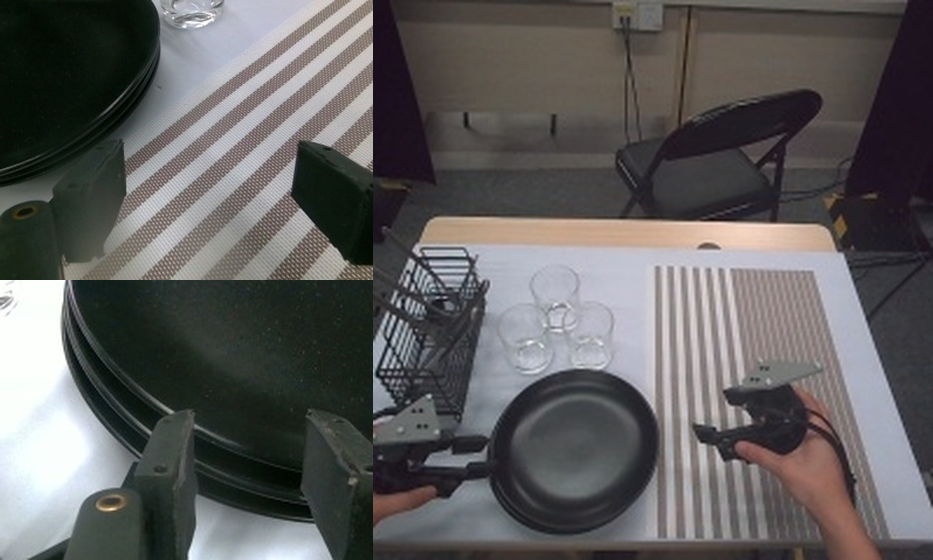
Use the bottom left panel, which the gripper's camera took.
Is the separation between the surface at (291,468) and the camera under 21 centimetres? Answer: Yes.
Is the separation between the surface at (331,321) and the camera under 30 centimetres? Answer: Yes.
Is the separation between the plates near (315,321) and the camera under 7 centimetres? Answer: No.
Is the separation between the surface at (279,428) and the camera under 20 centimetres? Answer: Yes.
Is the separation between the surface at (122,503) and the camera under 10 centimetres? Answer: Yes.
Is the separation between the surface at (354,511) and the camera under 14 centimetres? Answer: Yes.
